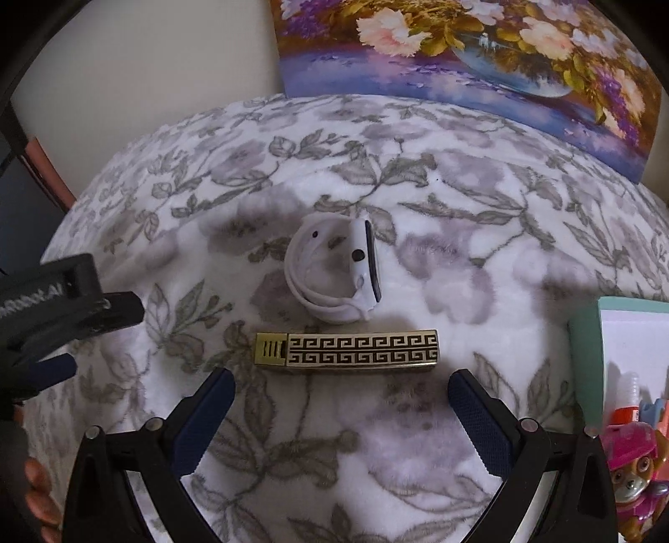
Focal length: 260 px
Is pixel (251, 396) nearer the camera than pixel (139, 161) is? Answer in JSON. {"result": true}
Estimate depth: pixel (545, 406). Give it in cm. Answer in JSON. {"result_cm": 9.4}
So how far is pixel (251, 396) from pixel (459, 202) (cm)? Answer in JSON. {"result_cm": 17.7}
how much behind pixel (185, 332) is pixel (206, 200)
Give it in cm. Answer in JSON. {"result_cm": 5.6}
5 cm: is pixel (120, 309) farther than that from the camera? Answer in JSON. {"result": true}
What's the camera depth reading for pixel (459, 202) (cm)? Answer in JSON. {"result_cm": 15.7}
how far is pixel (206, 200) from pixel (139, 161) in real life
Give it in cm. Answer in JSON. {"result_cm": 27.7}
